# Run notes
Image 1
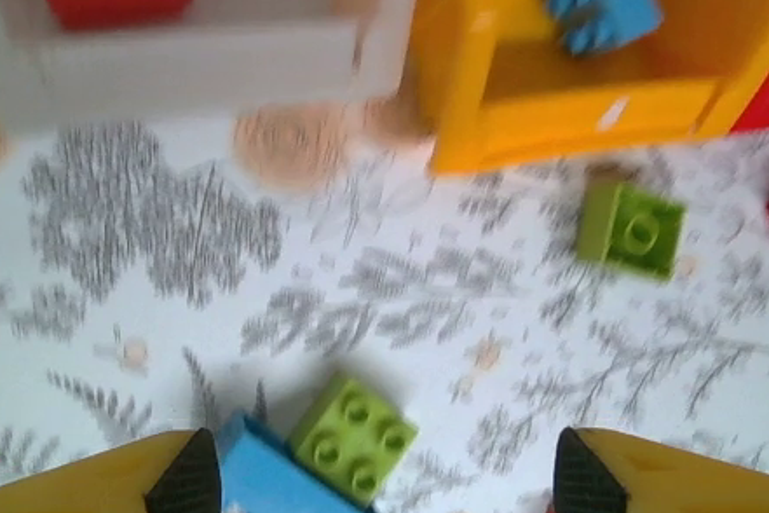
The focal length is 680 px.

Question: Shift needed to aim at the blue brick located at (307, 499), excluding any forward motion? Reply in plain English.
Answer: Needs 0.023 metres to the left and 0.100 metres down to point at the blue brick located at (307, 499).

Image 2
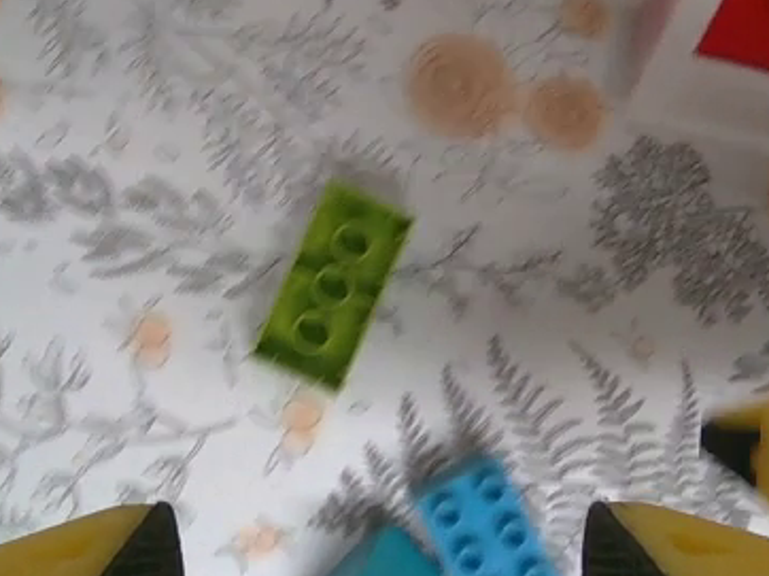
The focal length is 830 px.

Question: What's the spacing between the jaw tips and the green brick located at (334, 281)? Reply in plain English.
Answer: The gap is 0.179 metres.

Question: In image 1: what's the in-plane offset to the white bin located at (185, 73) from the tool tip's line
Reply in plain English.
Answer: 0.057 metres to the left and 0.022 metres up, roughly.

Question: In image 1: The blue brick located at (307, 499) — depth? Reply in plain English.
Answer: It's about 0.210 metres away.

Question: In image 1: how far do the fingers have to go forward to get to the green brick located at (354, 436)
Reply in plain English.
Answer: 0.102 metres ahead.

